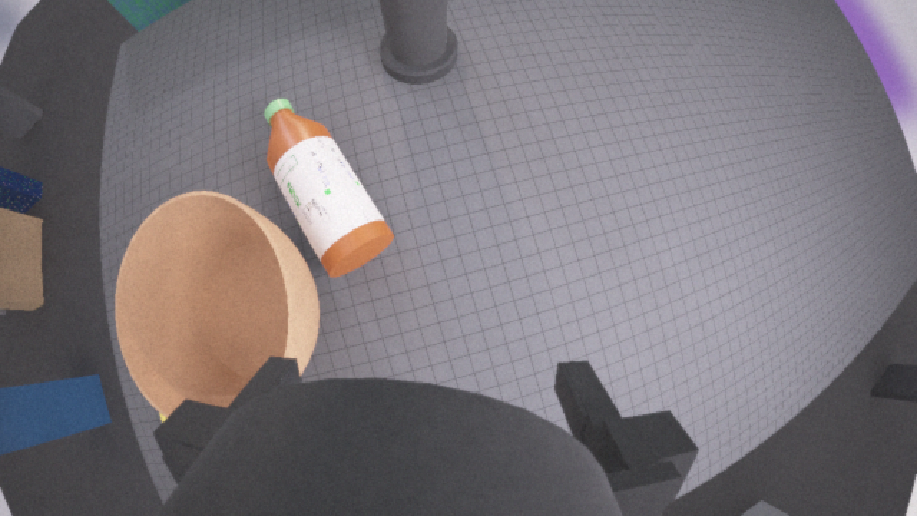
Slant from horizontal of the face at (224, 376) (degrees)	67 deg
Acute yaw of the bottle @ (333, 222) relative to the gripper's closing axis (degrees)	56 deg
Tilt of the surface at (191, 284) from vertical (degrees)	21 deg
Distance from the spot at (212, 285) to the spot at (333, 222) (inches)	7 inches
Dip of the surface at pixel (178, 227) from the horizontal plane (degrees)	85 deg
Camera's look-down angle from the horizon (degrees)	83 deg
